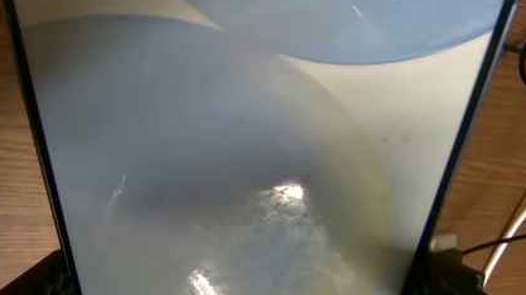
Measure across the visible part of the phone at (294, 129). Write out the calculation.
Actual span ≈ 7.7 cm
Edges: (33, 129), (467, 129)
Apparent span = 467 − 33 = 434 px
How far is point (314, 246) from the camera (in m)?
0.084
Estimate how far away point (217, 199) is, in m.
0.079
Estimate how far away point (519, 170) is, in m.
0.451
